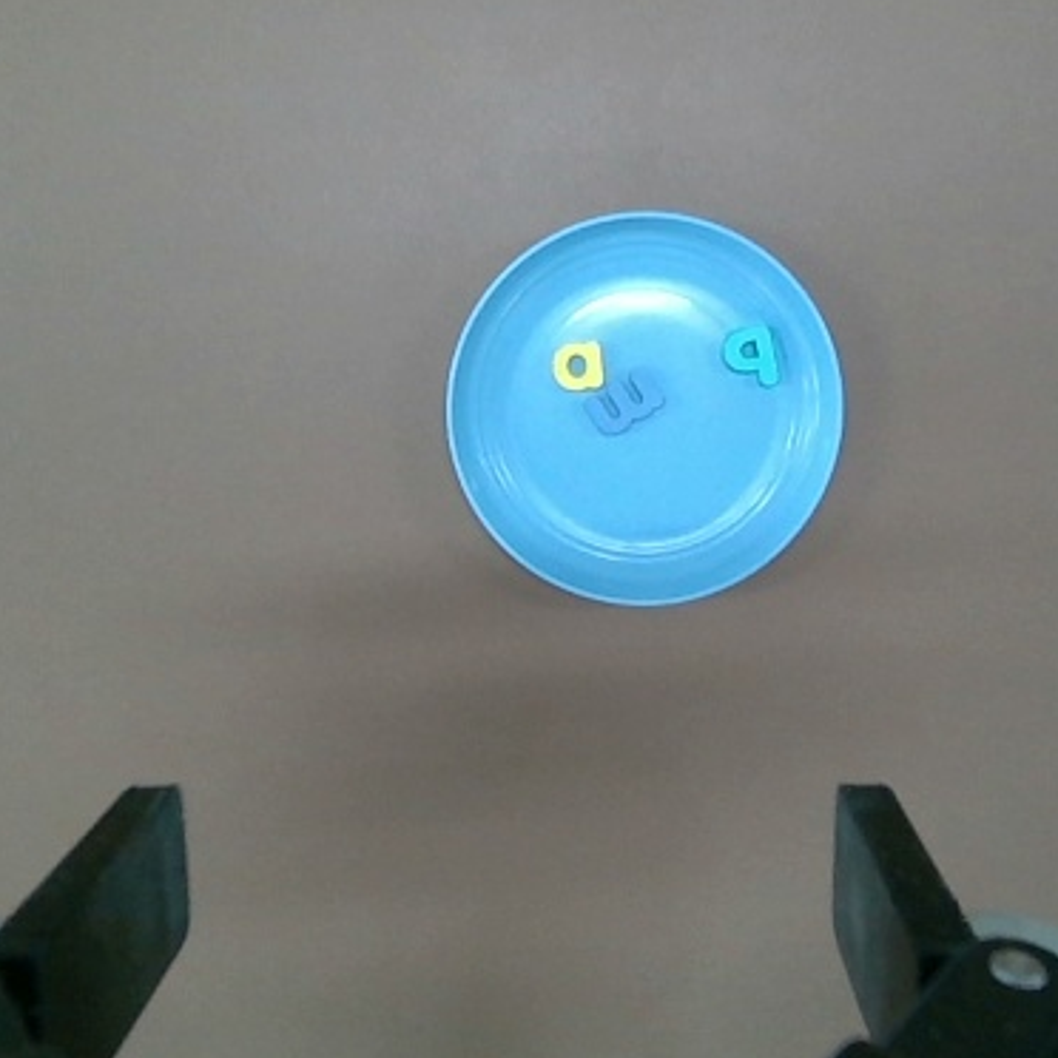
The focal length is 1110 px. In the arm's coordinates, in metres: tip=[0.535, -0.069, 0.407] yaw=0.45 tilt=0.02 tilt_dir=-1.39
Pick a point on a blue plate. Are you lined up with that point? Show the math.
Blue plate: at (647, 524)
Going straight down, the gripper lands at: (568, 431)
Offset right in the picture ≈ 0.040 m
Offset up in the picture ≈ -0.050 m
Picture right, in the arm's axes = (cos(yaw), sin(yaw)) = (cos(0.45), sin(0.45)) = (0.900, 0.435)
Picture up, in the arm's axes = (-sin(yaw), cos(yaw)) = (-0.435, 0.900)
Move = offset right × picture right + offset up × picture up = 0.040 × (0.900, 0.435) + (-0.050) × (-0.435, 0.900) = (0.058, -0.028) m
Goal = tip + move = (0.535, -0.069) + (0.058, -0.028) = (0.593, -0.097) m
Length of the move = √(0.058² + (-0.028)²) = 0.064 m
Lined up (within 0.02 m)? 0.064 ≥ 0.02, so no
